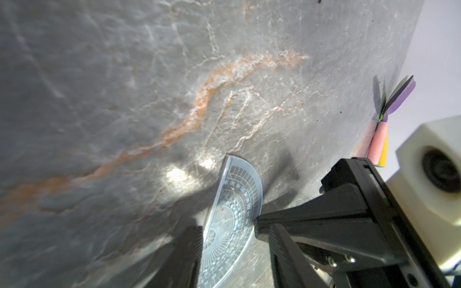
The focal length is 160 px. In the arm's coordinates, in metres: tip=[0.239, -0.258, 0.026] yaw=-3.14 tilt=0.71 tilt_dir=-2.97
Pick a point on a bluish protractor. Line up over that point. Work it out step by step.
Bluish protractor: pixel (231, 219)
Spot straight below the gripper: (217, 217)
Gap right in the picture ~ 0.012 m
Gap up in the picture ~ -0.009 m
Picture right, in the arm's axes = (cos(yaw), sin(yaw)) = (cos(-3.14), sin(-3.14)) = (-1.000, -0.002)
Picture up, in the arm's axes = (-sin(yaw), cos(yaw)) = (0.002, -1.000)
Move = gap right * picture right + gap up * picture up = 0.012 * (-1.000, -0.002) + (-0.009) * (0.002, -1.000) = (-0.012, 0.009) m
Goal = tip + move = (0.239, -0.258) + (-0.012, 0.009) = (0.227, -0.249) m
Length of the move = sqrt((-0.012)**2 + 0.009**2) = 0.015 m
Lined up before the move (within 0.02 m)? 0.015 < 0.02, so yes
